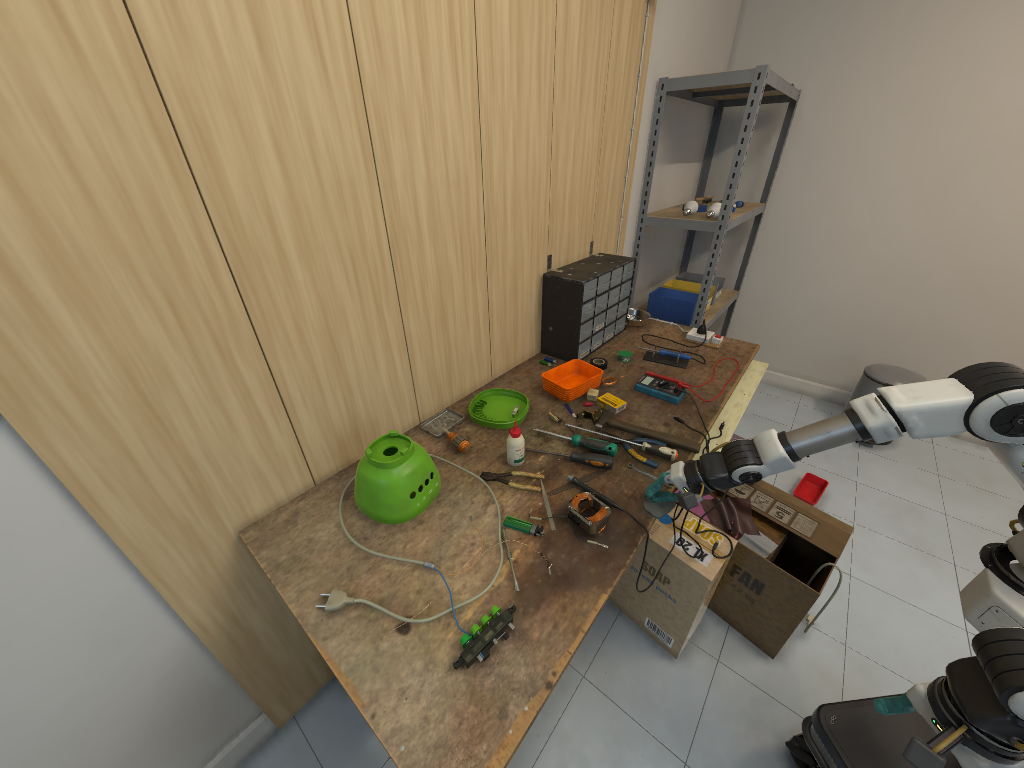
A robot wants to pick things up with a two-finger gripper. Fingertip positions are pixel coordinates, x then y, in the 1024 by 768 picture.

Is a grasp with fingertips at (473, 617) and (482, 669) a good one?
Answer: Yes

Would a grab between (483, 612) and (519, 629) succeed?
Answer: Yes

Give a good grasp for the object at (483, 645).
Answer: [[473, 614], [503, 655]]

